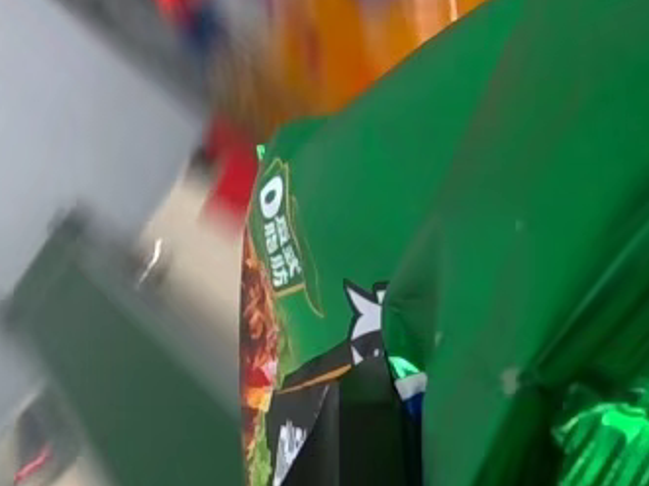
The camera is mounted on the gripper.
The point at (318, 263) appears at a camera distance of 5.2 in.
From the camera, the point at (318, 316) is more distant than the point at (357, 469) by 2.3 in.
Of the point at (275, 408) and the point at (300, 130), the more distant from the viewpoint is the point at (300, 130).
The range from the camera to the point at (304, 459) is 3.1 in.
